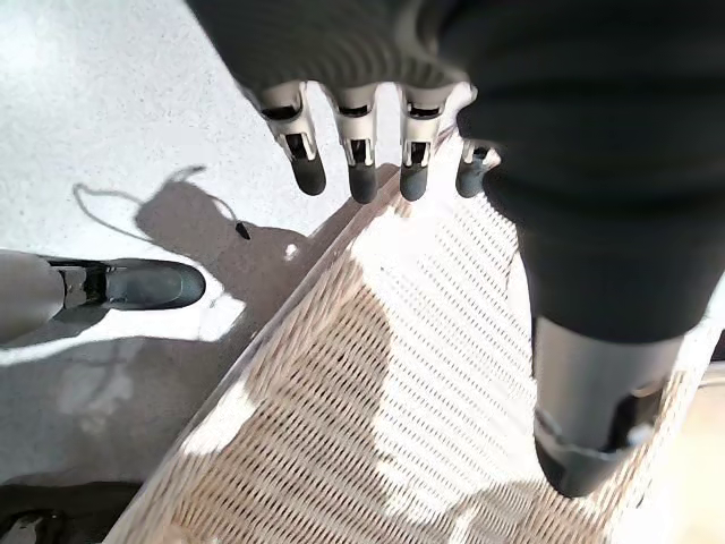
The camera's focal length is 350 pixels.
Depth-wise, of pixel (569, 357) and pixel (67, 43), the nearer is pixel (569, 357).
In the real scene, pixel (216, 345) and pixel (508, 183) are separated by 51 cm, point to point.
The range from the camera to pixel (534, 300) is 7 cm.
